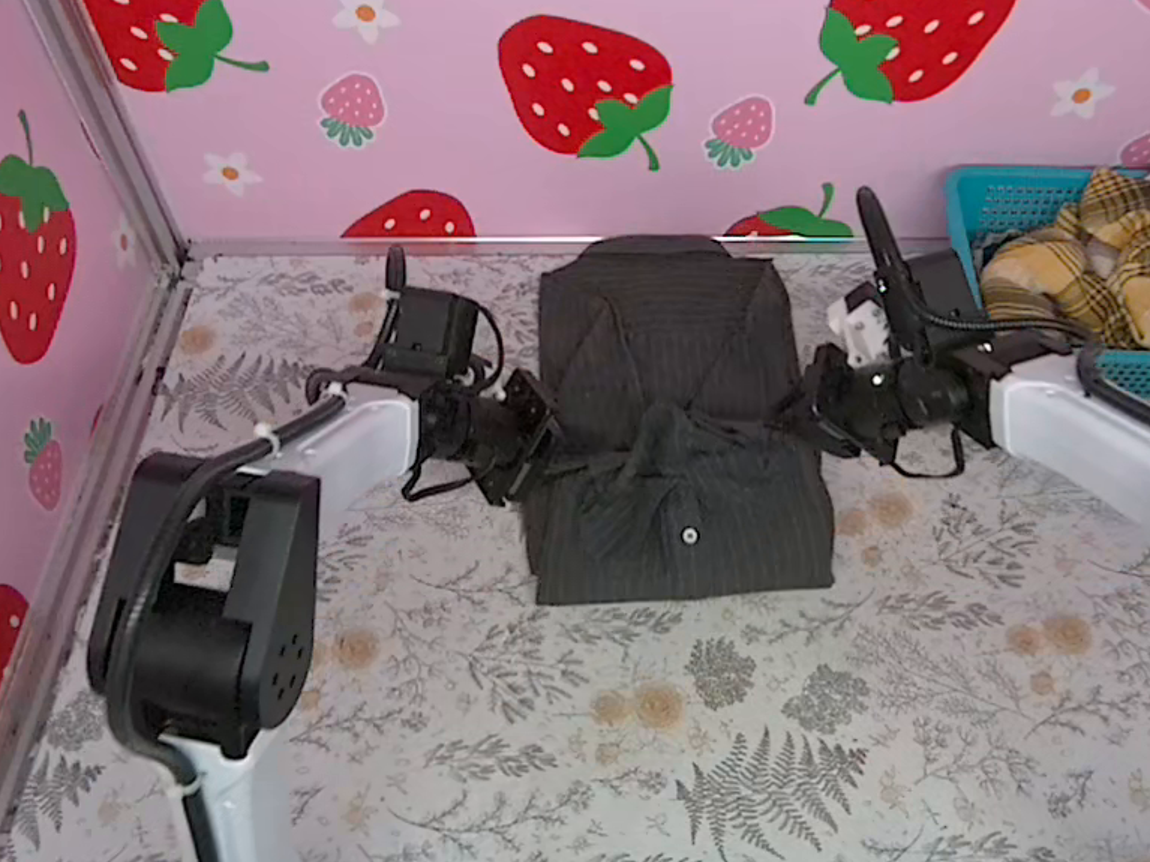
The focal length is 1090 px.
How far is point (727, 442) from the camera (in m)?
0.94
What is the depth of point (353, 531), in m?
1.01
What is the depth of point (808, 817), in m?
0.85
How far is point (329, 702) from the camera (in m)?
0.90
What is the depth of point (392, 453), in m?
0.71
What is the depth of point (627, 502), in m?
0.94
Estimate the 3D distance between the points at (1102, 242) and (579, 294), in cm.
53.9
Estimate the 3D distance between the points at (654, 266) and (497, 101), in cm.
24.0
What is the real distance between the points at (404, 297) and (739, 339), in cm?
41.7
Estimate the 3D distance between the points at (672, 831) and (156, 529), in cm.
49.0
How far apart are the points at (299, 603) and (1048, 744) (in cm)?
63.2
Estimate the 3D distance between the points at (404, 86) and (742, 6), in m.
0.35
